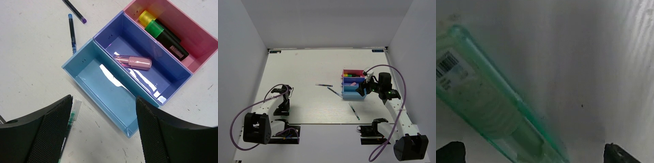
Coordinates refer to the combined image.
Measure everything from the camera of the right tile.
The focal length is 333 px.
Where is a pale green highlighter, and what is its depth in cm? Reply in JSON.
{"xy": [487, 105], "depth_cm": 13.8}
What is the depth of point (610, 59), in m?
0.140
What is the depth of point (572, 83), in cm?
14.6
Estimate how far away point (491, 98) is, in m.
0.137
